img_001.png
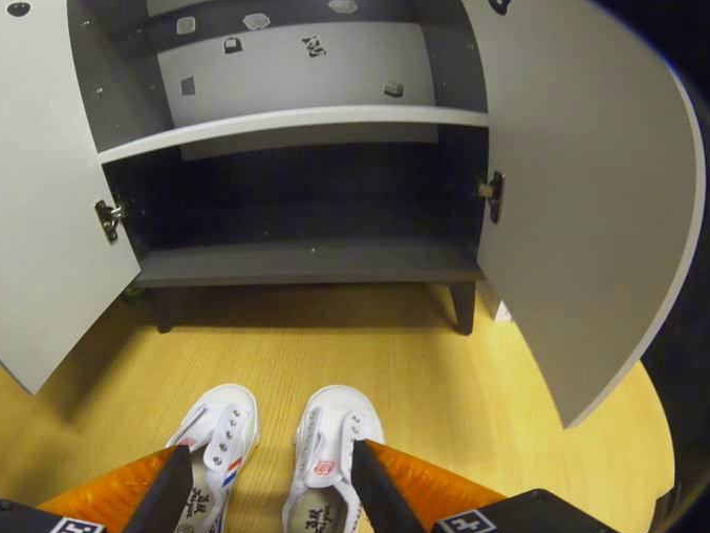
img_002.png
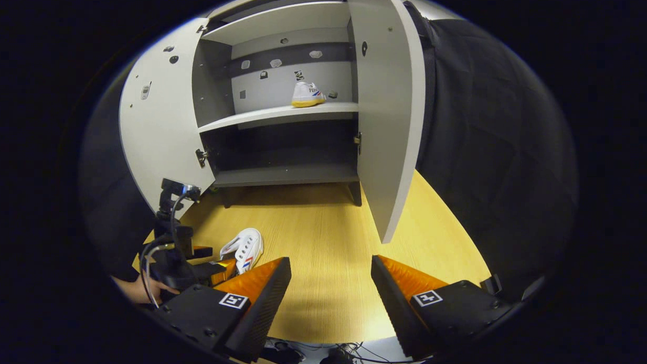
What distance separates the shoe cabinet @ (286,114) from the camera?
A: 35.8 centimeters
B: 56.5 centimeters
A
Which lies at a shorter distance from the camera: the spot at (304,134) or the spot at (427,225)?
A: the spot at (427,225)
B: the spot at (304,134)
A
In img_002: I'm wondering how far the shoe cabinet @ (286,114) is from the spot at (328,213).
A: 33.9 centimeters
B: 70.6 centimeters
A
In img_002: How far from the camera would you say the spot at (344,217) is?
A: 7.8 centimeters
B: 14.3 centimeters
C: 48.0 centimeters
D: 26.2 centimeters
C
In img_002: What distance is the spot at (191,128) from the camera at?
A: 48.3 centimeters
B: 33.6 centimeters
B
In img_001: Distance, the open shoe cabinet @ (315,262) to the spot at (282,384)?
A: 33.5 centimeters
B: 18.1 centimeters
B
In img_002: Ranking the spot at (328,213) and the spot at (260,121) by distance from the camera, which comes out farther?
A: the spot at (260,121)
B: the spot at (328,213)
A
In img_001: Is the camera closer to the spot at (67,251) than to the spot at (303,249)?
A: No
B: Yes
B
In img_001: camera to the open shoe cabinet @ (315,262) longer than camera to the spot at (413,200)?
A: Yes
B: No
B
